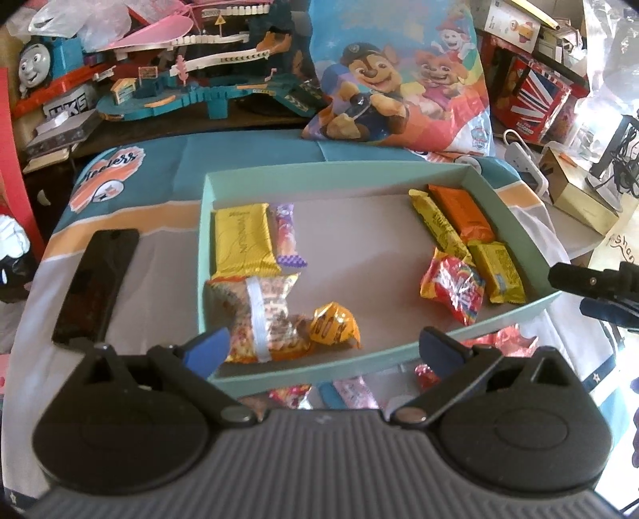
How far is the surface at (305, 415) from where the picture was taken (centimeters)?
The surface at (305, 415) lies at roughly 6.1 cm from the camera.
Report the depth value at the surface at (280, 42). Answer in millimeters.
From where the picture was taken, the surface at (280, 42) is about 521 mm away.
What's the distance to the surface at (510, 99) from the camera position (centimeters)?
Relative to the camera, the surface at (510, 99) sits at a depth of 63.1 cm.
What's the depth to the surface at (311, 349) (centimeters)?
The estimated depth of the surface at (311, 349) from the camera is 22.7 cm.
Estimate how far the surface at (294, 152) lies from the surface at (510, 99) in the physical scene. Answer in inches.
The vector from the surface at (510, 99) to the surface at (294, 152) has a length of 26.2 in.
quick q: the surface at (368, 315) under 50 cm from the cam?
Yep
